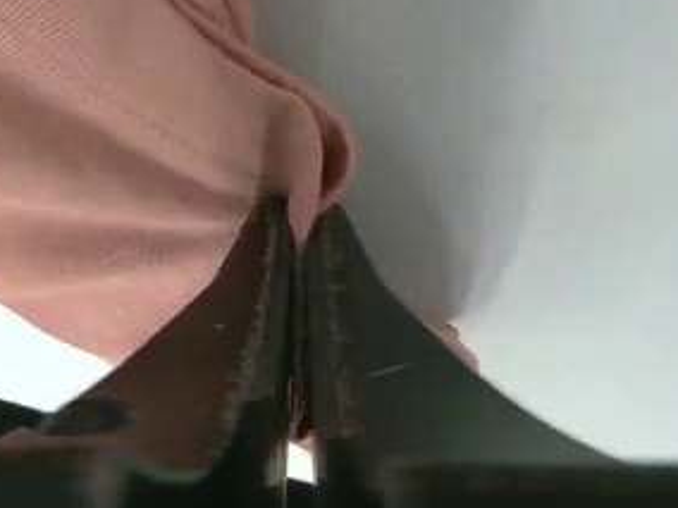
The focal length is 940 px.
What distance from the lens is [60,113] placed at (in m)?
0.12

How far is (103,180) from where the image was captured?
13.0cm

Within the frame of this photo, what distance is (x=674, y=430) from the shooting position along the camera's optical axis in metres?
0.17

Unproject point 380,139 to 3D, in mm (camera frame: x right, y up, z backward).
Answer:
(6, 17, -142)

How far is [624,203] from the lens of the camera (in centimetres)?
14.3

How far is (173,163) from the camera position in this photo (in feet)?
0.41

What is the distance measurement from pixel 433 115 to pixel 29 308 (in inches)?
2.97

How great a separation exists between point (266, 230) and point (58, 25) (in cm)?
3.7

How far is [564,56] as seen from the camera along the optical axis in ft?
0.43

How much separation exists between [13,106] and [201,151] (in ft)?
0.08

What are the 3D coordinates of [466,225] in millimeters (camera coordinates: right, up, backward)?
(20, 5, -149)

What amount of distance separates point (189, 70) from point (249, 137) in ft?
0.04

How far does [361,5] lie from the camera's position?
13.1cm

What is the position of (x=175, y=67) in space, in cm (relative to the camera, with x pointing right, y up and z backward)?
(-2.1, 2.4, -12.0)

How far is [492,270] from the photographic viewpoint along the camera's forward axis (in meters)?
0.15

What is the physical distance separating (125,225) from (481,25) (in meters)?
0.06

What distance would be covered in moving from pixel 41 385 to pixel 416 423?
139mm

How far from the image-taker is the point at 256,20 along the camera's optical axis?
133 mm
